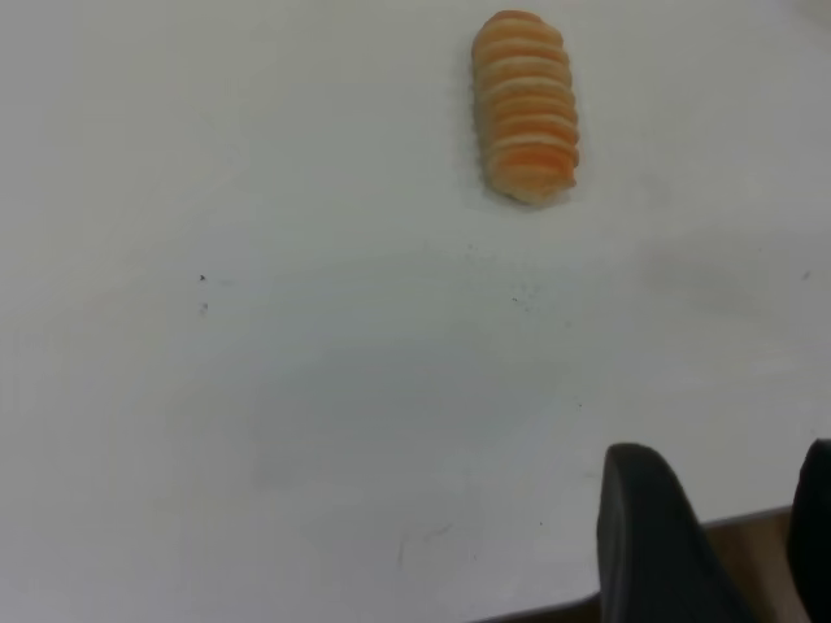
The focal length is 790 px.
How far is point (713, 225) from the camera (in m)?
0.508
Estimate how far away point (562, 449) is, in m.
0.444
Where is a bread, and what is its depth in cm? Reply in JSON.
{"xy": [526, 116], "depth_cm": 49.8}
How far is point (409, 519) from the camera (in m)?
0.427
